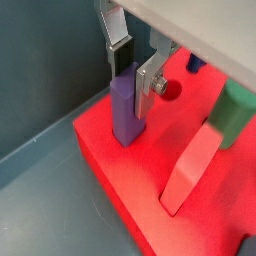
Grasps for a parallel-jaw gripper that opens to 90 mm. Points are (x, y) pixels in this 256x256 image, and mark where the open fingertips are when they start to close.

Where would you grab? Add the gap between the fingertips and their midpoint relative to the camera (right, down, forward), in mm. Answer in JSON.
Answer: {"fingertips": [[166, 156], [206, 197]], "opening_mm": 38, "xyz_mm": [50, 30, 128]}

